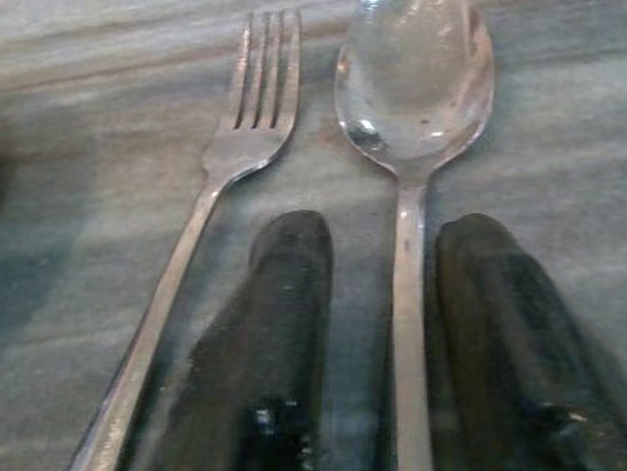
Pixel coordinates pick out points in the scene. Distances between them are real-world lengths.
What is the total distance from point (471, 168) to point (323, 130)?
0.138 feet

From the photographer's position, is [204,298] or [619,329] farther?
[204,298]

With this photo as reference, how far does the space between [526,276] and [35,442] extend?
0.096m

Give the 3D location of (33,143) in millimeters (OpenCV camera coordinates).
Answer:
(-91, -30, 171)

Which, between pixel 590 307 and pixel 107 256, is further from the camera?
pixel 107 256

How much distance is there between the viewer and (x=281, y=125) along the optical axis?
145mm

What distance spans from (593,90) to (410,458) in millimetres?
99

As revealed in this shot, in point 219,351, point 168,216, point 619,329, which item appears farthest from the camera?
point 168,216

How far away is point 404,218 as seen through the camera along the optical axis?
0.367 feet

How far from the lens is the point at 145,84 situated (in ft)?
0.586

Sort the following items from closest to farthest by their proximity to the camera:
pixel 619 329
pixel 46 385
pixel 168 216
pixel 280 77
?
pixel 619 329 → pixel 46 385 → pixel 168 216 → pixel 280 77

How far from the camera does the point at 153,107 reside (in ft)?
0.551

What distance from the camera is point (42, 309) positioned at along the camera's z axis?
0.410 feet

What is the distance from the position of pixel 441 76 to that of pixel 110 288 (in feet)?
0.312

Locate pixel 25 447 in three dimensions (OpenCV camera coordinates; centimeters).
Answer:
(-5.6, 4.1, 10.4)

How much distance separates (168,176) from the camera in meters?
0.144

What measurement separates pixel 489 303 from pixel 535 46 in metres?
0.097

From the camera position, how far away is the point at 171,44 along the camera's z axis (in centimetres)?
19.3

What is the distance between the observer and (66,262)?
0.435 feet

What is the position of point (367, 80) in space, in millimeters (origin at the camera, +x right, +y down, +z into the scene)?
(14, -40, 132)

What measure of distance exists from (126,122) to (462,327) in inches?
5.01

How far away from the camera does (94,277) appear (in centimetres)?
12.7
